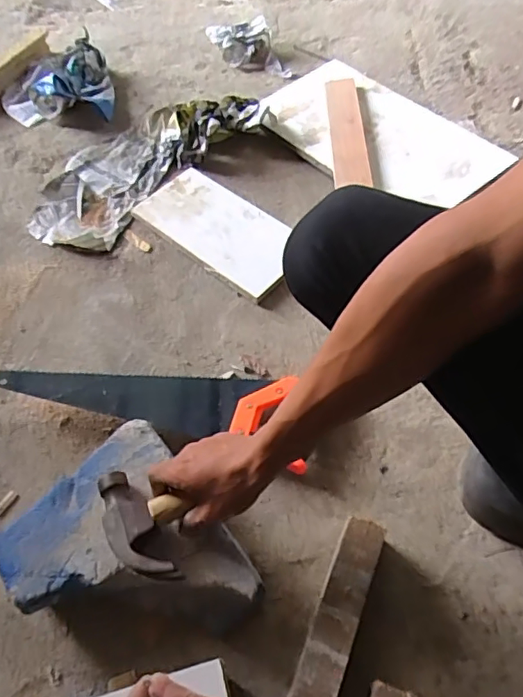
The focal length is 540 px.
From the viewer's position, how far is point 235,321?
0.776 meters

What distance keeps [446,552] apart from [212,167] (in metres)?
0.696

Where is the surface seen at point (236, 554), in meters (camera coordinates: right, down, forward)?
(-0.025, 0.208, 0.548)

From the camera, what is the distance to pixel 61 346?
760 millimetres

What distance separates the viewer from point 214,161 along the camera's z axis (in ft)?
3.076

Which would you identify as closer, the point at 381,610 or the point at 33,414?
the point at 381,610

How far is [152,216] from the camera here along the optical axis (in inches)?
33.81

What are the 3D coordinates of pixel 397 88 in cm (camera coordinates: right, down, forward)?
(26.2, -50.1, 104.2)

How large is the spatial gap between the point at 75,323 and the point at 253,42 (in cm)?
69.7

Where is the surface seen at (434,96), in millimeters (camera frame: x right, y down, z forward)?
(328, -479, 1027)

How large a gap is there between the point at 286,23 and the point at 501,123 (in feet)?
1.723

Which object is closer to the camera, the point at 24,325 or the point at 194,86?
the point at 24,325

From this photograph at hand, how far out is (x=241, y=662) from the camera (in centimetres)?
55.6

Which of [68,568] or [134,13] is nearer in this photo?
[68,568]

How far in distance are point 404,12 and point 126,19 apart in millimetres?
620

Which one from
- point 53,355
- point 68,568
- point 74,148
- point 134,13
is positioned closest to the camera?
point 68,568

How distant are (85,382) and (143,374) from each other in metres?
0.075

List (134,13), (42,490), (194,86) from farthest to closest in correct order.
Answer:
1. (134,13)
2. (194,86)
3. (42,490)

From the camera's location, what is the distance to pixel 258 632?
0.572 m

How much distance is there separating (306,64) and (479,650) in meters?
1.043

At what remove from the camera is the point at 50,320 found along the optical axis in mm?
782

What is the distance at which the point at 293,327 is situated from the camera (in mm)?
740

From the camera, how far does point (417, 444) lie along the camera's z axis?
2.175 feet
